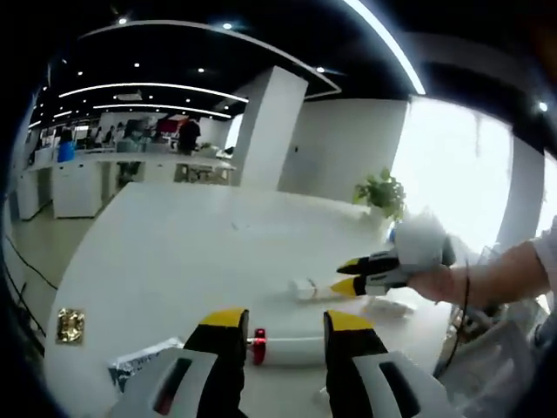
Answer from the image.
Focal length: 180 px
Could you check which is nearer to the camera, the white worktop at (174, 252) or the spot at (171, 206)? The white worktop at (174, 252)
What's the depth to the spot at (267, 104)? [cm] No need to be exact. 226 centimetres
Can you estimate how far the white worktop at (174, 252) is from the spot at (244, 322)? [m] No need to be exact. 0.32 metres
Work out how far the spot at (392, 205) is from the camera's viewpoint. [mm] 952 millimetres
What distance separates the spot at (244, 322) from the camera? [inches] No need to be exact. 4 inches
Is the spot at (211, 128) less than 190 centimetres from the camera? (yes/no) No
